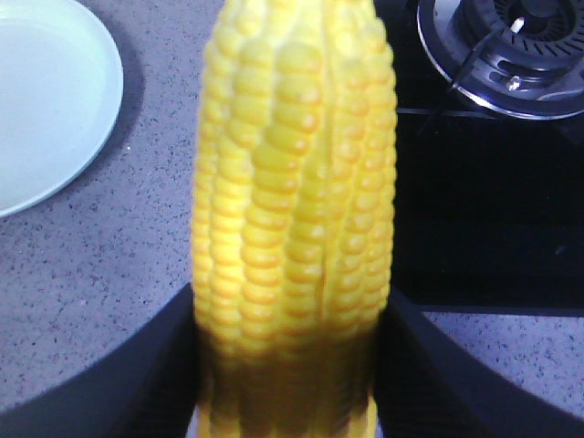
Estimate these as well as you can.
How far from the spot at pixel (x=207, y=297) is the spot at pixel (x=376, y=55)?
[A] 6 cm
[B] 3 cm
[A] 6 cm
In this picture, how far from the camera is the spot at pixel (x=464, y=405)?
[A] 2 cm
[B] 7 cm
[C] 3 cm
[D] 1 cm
[B] 7 cm
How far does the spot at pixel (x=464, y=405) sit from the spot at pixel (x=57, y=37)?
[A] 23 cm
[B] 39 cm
[B] 39 cm
